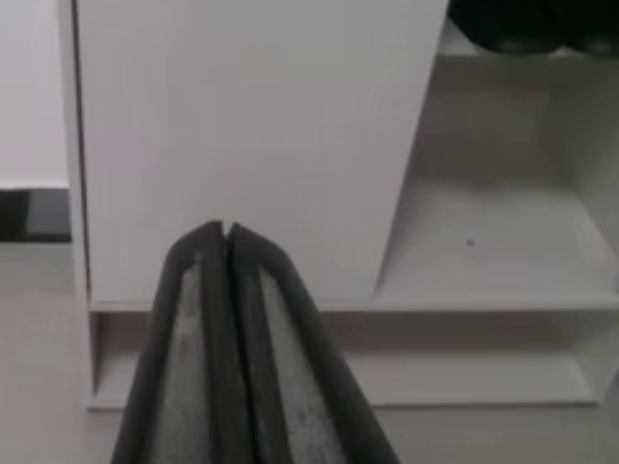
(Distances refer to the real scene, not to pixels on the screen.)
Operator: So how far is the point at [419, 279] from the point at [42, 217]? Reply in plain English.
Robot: The 3D distance between the point at [419, 279] and the point at [42, 217] comes to 406 millimetres.
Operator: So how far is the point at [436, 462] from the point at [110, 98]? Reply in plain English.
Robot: The 3D distance between the point at [436, 462] and the point at [110, 98] comes to 438 millimetres.
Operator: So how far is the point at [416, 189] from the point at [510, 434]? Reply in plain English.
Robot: The 3D distance between the point at [416, 189] and the point at [510, 434] comes to 242 millimetres.
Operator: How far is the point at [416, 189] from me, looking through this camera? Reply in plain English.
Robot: The depth of the point at [416, 189] is 828 millimetres.
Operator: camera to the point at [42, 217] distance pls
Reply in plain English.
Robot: In camera coordinates, the point at [42, 217] has a depth of 868 millimetres.
